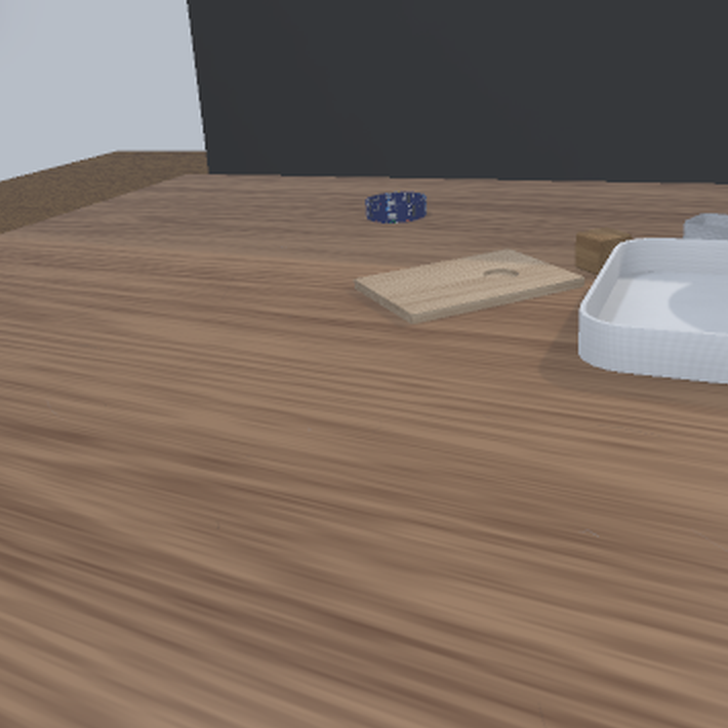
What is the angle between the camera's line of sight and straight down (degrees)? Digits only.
67

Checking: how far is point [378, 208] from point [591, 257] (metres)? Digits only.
0.289

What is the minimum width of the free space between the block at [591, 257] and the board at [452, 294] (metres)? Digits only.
0.026

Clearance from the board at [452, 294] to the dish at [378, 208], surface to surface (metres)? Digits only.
0.182

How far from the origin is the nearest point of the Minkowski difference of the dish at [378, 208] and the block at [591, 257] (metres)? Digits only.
0.245

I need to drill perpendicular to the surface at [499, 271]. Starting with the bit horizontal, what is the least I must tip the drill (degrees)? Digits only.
89

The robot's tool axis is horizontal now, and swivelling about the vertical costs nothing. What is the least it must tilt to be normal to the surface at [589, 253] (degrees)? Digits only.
0

